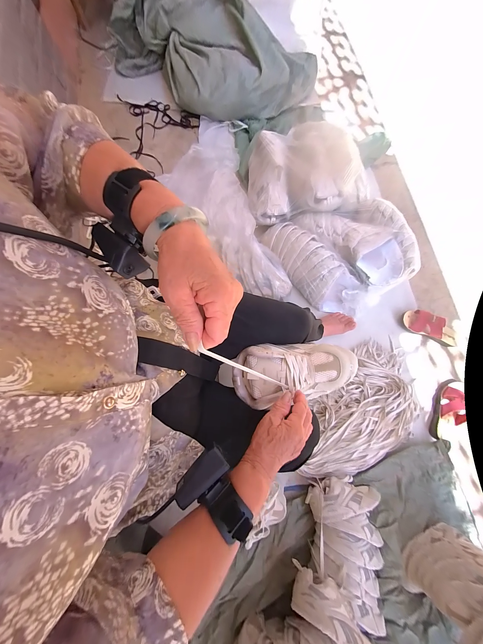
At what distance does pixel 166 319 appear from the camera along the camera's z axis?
0.32 meters

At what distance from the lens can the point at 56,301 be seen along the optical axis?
15.9 centimetres

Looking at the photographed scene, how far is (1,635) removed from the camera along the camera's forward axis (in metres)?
0.11

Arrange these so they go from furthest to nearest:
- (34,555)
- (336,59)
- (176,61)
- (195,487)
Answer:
1. (336,59)
2. (176,61)
3. (195,487)
4. (34,555)

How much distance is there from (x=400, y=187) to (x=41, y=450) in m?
1.46

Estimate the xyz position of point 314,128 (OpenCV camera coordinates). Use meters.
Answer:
(0.282, -0.746, 0.835)

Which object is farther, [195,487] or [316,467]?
[316,467]

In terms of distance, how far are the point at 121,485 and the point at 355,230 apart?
34.66 inches

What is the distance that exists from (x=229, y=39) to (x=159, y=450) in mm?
1486

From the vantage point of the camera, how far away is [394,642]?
0.61 meters

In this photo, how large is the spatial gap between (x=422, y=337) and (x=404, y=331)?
7.6 cm

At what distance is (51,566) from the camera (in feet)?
0.44

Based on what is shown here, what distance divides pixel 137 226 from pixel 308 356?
336 millimetres

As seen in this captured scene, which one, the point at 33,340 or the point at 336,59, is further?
the point at 336,59

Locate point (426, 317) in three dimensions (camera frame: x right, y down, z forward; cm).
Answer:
(69.7, -1.7, 81.9)

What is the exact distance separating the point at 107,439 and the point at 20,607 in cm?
8.4

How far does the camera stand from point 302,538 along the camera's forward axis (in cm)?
68.7

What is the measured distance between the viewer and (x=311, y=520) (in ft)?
2.25

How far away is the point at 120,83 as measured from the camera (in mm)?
1095

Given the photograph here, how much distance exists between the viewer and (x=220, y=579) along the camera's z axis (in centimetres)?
21.4

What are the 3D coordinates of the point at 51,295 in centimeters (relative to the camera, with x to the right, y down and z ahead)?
(-13.6, -1.9, 15.6)

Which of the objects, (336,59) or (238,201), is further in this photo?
(336,59)

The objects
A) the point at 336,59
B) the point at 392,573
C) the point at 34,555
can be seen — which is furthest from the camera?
the point at 336,59
